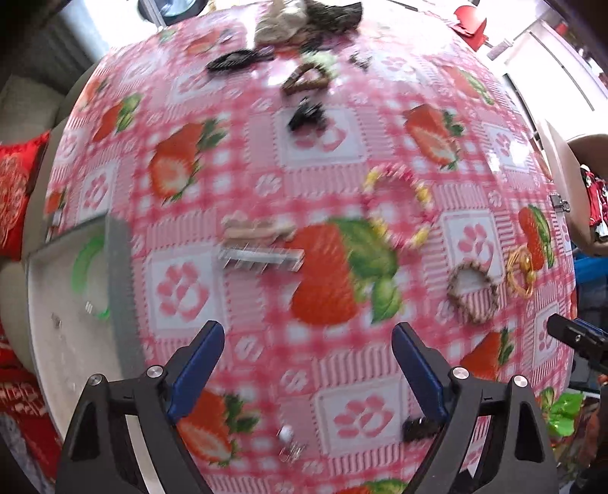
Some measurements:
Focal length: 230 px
(1) What's the depth to pixel (183, 361)?
Solution: 7.5 cm.
(2) Using depth, how far is pixel (226, 189) from pixel (440, 303)?
Solution: 19.8 cm.
(3) What's the camera depth reading for pixel (432, 189)?
Solution: 18.0 cm.
(4) Assess if pixel (440, 303) is at a larger distance from the camera than pixel (161, 86).
Solution: Nope.
(5) Distance of pixel (226, 189) from camera < 9.4 cm?
Solution: Nope.
(6) depth from camera for pixel (329, 267)
Solution: 16.9 cm.
(7) how far away is pixel (181, 314) from the camera in this shot
Solution: 16.2 cm.
